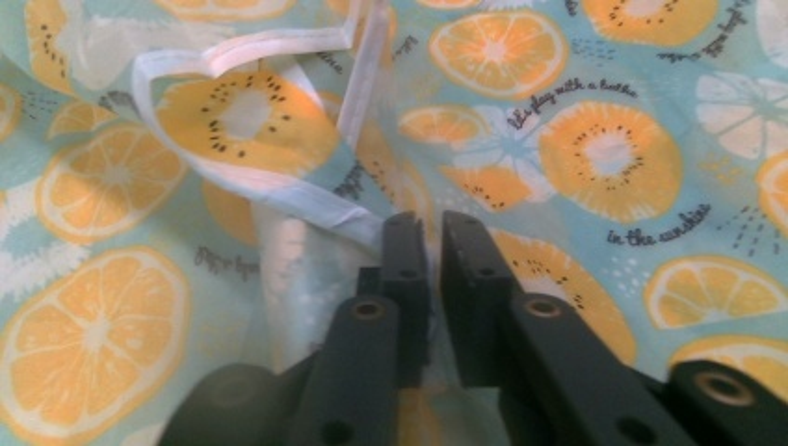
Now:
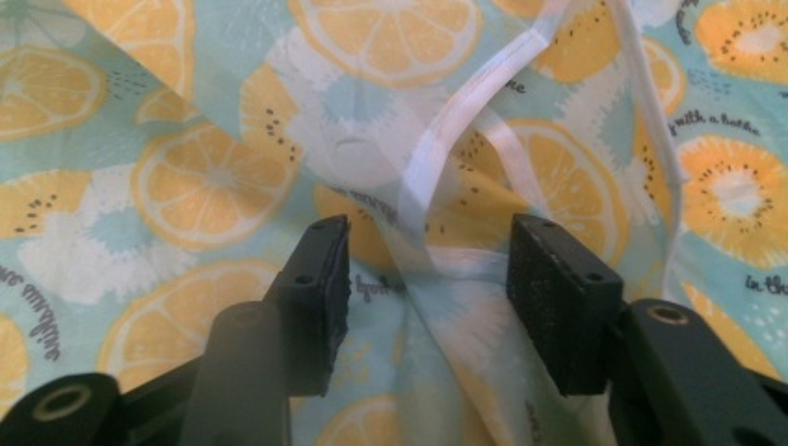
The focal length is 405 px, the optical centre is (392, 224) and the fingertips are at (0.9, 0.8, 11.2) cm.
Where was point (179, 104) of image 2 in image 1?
[88, 116]
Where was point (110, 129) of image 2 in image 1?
[26, 148]
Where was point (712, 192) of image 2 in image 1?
[585, 154]
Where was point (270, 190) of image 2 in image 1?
[163, 183]
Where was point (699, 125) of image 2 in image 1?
[578, 92]
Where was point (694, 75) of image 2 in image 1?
[578, 44]
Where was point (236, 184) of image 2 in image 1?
[132, 180]
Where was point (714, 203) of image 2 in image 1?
[586, 165]
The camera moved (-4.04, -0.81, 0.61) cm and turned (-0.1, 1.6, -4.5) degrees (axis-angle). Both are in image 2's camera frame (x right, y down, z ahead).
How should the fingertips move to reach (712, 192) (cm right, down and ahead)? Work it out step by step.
In image 1: (585, 154)
Lens distortion: small
Corrected for the turn = (585, 154) rotated by (0.1, -1.6, 4.5) degrees = (576, 169)
Shift in x = 576 - 712 = -136 px
Pixels from centre = 576 - 392 = 184 px
Depth = (focal length * move right - pixels from centre * move ahead) / shift = (405 * (-4.04) - 184 * 0.61) / (-136) = (-1636.2 - 112.24) / (-136) = -1748.44 / (-136) = 12.9 cm
Right of the camera = (x - centre x) * depth / focal length = (712 - 392) * 12.9 / 405 = 10.2 cm
Down from the camera = (y - centre y) * depth / focal length = (192 - 224) * 12.9 / 405 = -1.0 cm
Offset = (right, down, depth) - fingertips = (10.2, -1.0, 12.9) - (0.9, 0.8, 11.2) = (9.3, -1.8, 1.7) cm
Would the fingertips close on that exact spot? no
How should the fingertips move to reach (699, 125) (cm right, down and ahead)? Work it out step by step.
In image 1: (578, 92)
Lens distortion: small
Corrected for the turn = (578, 92) rotated by (0.1, -1.6, 4.5) degrees = (574, 107)
Shift in x = 574 - 699 = -125 px
Pixels from centre = 574 - 392 = 182 px
Depth = (focal length * move right - pixels from centre * move ahead) / shift = (405 * (-4.04) - 182 * 0.61) / (-125) = (-1636.2 - 111.02) / (-125) = -1747.22 / (-125) = 14.0 cm
Right of the camera: about 10.8 cm
Down from the camera: about -3.5 cm
Offset = (right, down, depth) - fingertips = (10.8, -3.5, 14.0) - (0.9, 0.8, 11.2) = (9.9, -4.3, 2.8) cm
Would the fingertips close on that exact spot? no
